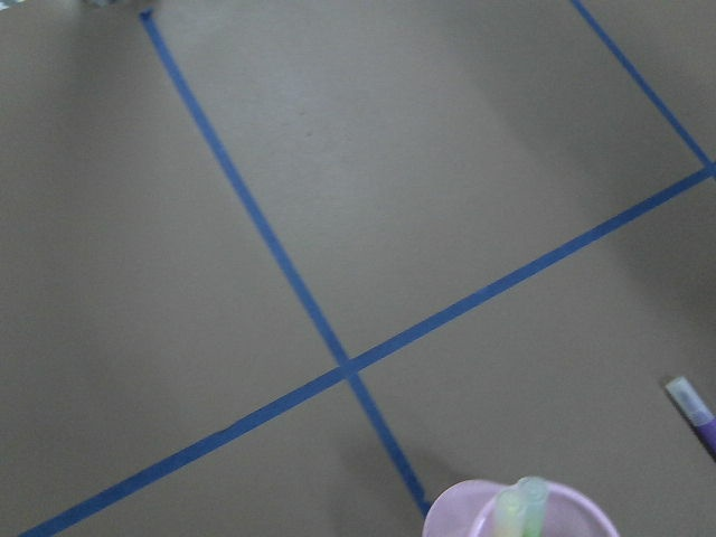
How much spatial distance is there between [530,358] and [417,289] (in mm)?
103

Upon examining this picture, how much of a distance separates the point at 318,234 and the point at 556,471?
10.00 inches

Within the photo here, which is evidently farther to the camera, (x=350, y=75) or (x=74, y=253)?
(x=350, y=75)

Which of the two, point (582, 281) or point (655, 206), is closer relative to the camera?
point (582, 281)

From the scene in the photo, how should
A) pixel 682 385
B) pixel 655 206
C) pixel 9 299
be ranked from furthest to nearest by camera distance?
pixel 655 206 → pixel 682 385 → pixel 9 299

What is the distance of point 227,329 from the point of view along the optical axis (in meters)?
0.384

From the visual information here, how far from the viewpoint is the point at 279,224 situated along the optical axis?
0.413 metres

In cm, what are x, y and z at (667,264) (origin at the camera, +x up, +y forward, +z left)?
(0.5, 44.7, -26.6)

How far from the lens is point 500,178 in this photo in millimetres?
452

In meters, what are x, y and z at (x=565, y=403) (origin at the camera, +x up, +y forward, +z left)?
(-0.102, 0.400, -0.160)

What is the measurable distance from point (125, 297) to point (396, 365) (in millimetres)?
207

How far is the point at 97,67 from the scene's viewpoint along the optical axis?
0.434 meters

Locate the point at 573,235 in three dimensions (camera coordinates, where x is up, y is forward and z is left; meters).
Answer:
(0.030, 0.444, -0.184)

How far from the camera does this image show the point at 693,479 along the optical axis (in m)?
0.395

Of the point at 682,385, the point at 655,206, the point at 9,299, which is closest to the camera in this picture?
the point at 9,299

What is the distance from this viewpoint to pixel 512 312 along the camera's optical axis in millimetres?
416

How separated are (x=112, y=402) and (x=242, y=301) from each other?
0.112 metres

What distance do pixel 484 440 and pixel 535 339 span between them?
0.293 feet

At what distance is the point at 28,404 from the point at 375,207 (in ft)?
0.947

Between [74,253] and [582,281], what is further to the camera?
[582,281]

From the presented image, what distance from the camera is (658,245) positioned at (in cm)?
45.1

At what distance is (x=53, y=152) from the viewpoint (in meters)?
0.407

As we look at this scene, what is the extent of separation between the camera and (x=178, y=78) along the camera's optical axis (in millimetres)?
440
